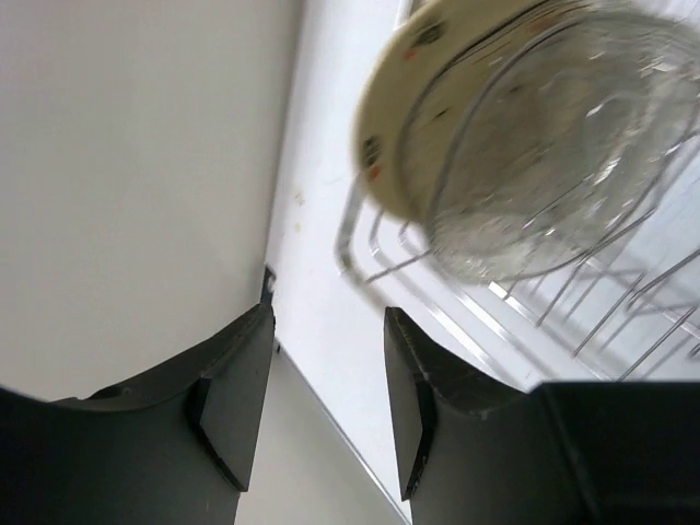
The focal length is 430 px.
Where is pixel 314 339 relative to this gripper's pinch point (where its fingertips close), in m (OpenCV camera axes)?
(-0.034, 0.088, 0.470)

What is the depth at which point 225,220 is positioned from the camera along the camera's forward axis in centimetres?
59.1

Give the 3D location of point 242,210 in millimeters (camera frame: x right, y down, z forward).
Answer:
(-138, -78, 597)

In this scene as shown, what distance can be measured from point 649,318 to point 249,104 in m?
0.45

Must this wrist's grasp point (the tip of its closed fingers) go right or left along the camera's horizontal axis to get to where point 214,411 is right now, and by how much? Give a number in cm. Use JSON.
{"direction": "left", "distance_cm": 2.1}

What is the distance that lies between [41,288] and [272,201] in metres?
0.30

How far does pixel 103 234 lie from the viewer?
495 mm

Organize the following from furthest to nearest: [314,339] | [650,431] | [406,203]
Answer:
[314,339] → [406,203] → [650,431]

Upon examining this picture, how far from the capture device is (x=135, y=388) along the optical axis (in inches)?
2.97

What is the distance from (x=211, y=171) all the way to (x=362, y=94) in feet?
1.19

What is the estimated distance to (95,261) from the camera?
51.0cm

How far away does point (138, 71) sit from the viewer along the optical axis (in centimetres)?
41.3

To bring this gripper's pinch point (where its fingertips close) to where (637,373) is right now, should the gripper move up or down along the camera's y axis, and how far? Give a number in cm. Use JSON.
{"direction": "down", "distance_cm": 5.5}

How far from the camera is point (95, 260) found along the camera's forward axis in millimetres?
509

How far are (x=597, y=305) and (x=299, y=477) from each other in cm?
51.7

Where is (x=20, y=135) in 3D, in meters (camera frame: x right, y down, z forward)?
(-0.293, -0.120, 0.386)

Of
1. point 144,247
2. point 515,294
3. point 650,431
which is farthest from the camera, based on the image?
point 144,247

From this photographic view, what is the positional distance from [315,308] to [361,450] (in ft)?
0.67

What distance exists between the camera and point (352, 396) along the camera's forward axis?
57.4 centimetres

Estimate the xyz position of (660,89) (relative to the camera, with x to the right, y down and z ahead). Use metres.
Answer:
(0.179, -0.100, 0.239)

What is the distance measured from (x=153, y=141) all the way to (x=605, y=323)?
456 millimetres

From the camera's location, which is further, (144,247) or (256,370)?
(144,247)

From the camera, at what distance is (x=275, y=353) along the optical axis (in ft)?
2.65

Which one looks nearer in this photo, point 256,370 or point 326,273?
point 256,370

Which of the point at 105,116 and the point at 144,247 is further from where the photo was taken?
the point at 144,247

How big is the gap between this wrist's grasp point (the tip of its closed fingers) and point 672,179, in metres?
0.23

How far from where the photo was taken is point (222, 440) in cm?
9.3
